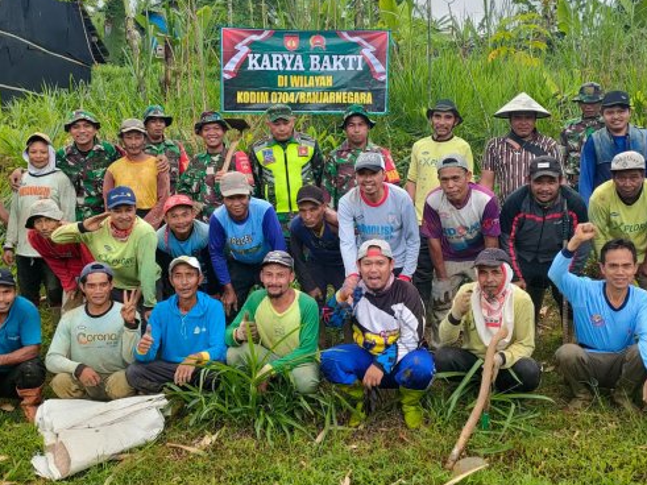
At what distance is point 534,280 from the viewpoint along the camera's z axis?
5.22 m

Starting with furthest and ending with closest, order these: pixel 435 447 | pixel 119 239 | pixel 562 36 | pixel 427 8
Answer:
1. pixel 562 36
2. pixel 427 8
3. pixel 119 239
4. pixel 435 447

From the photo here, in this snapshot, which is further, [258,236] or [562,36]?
[562,36]

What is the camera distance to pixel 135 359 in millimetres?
4762

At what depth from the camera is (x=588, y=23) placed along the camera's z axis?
882cm

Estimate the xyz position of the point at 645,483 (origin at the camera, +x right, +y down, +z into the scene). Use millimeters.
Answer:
(1668, 1244, 3736)

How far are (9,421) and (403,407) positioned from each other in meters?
2.60

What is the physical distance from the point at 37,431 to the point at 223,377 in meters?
1.22

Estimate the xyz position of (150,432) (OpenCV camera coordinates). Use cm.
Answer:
(-105, 115, 436)

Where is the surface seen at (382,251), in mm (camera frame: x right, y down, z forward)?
(372, 51, 4456)

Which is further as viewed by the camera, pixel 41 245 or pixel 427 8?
pixel 427 8

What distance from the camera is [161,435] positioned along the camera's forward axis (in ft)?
14.6

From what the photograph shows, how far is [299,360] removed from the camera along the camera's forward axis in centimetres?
457

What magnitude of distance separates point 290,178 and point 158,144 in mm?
1282

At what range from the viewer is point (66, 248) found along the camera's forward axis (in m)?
5.29

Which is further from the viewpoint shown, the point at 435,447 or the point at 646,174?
the point at 646,174

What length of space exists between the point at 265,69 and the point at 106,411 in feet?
14.0

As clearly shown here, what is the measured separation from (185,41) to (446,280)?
17.2ft

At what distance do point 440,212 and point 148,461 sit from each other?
103 inches

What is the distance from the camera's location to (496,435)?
4262 millimetres

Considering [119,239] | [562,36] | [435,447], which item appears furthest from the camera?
[562,36]

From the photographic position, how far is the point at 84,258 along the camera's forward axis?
5295 millimetres

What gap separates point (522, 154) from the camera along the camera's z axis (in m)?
5.64
